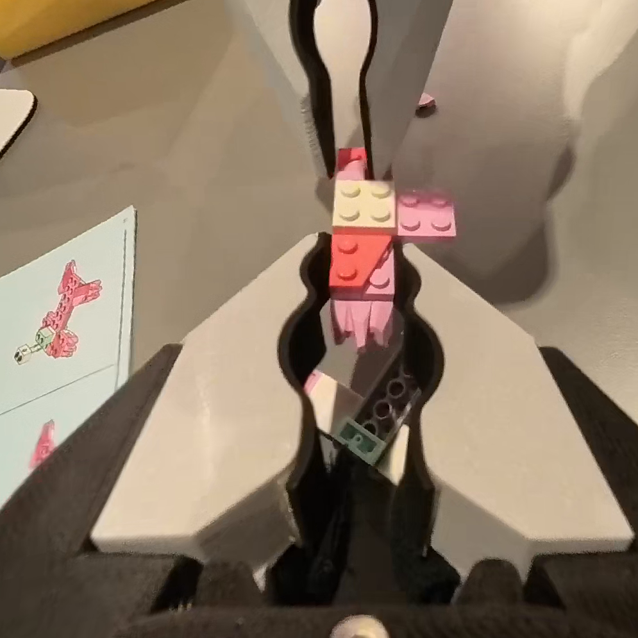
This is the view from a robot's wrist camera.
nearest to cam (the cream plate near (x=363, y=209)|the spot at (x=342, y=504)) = The cream plate near (x=363, y=209).
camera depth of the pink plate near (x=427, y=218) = 13 centimeters.
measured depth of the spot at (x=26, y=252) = 33 centimeters.
